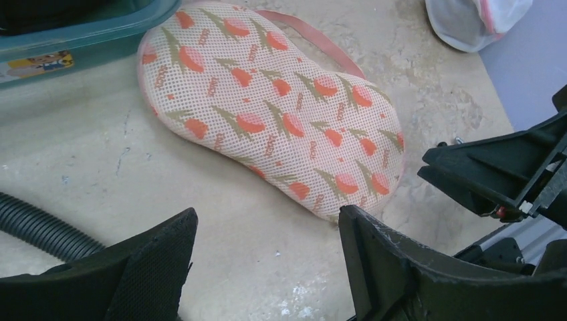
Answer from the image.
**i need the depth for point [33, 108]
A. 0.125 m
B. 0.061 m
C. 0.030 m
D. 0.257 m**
D.

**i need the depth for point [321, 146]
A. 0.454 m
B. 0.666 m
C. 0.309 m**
C.

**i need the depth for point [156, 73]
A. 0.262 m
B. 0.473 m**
A.

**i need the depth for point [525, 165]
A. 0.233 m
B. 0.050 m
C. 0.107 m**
A.

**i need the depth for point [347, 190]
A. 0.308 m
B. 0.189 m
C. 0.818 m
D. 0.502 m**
A.

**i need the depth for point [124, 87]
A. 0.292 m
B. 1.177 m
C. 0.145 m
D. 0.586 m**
A.

